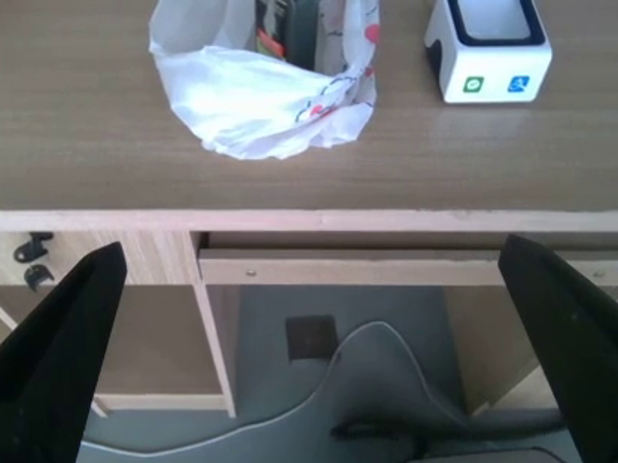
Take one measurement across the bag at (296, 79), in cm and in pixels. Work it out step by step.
Physical size ≈ 20.1 cm
Edges: (161, 79), (374, 79)
Size in pixels = 374 - 161 = 213 px
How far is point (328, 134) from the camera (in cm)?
44.4
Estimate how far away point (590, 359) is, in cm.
9.4
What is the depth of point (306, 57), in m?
0.477
